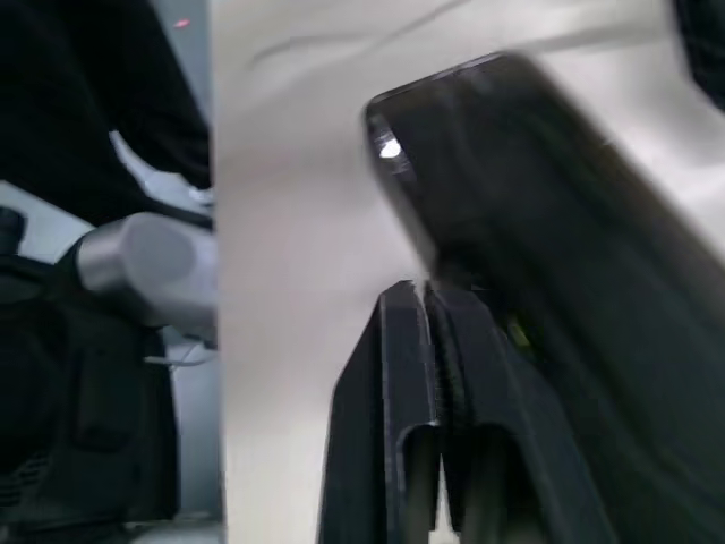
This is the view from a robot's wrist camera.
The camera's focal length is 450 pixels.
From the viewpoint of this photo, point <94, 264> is 350mm away.
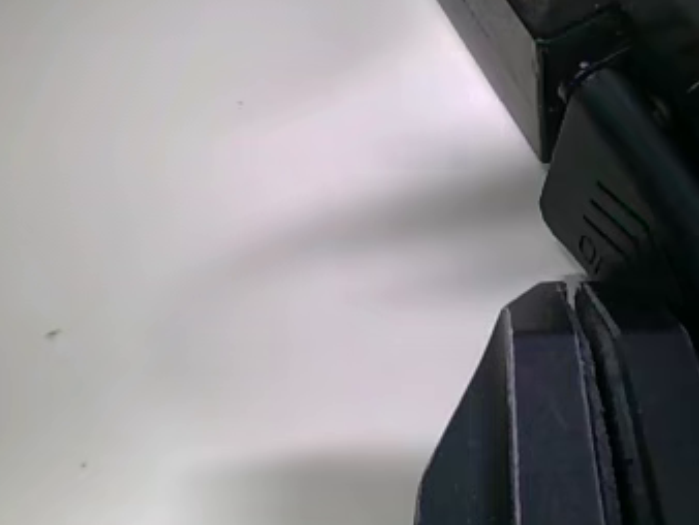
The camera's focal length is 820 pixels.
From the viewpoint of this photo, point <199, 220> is 121mm away.
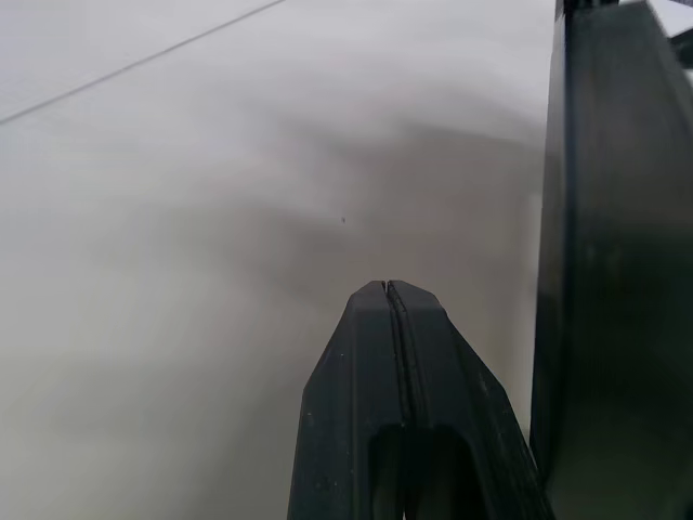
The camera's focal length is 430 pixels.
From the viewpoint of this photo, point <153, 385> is 100mm away.
